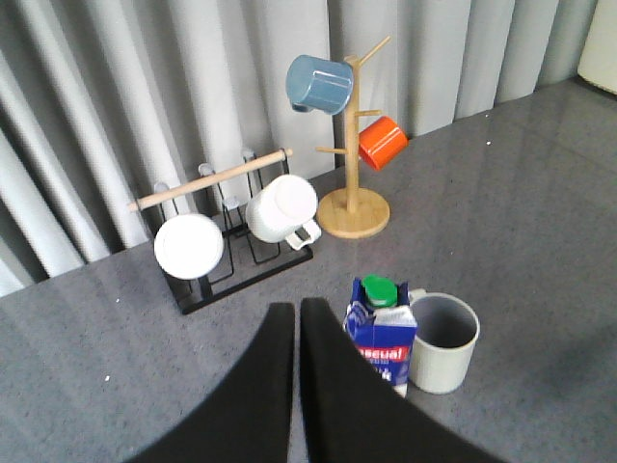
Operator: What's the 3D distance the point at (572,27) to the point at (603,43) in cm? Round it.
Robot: 8 cm
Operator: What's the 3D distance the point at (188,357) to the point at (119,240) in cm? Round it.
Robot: 28 cm
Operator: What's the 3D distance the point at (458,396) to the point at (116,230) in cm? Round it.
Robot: 59 cm
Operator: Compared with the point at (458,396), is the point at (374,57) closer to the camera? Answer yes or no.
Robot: no
